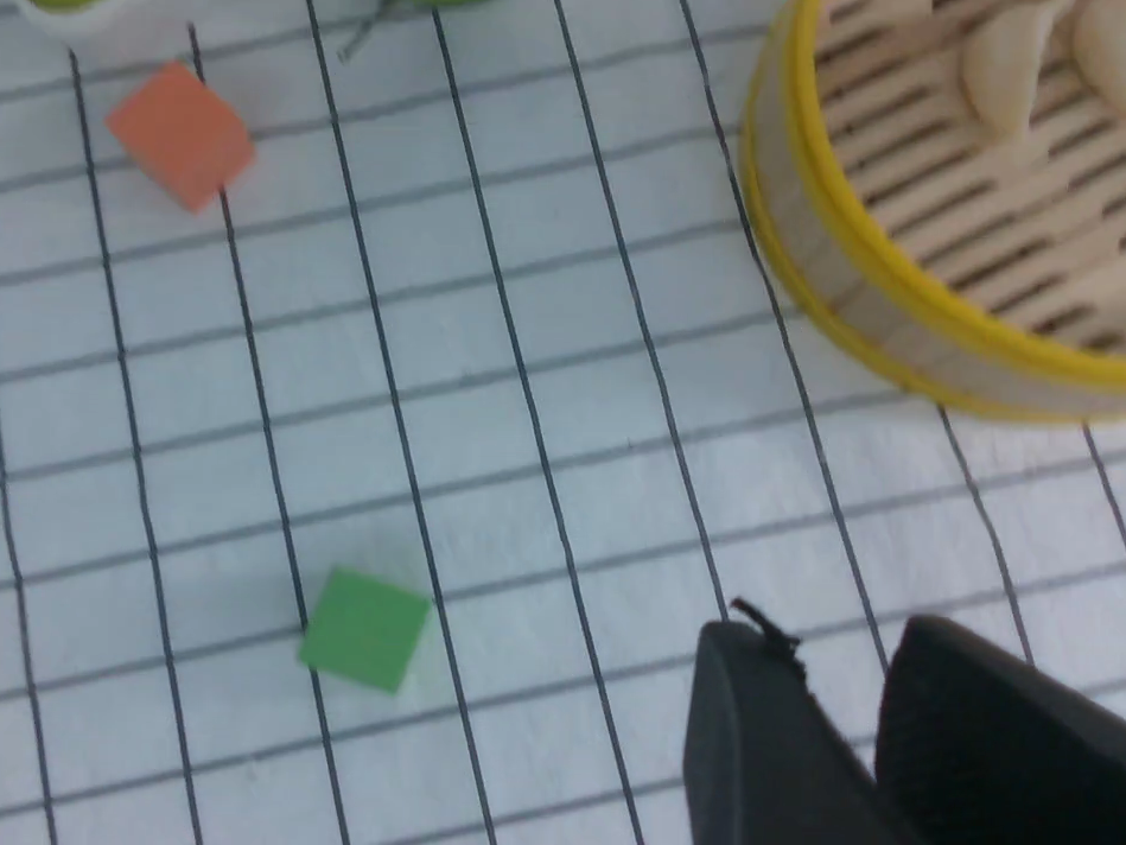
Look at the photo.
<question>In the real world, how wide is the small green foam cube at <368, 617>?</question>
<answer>The breadth of the small green foam cube at <368, 617> is about 1.3 inches.</answer>
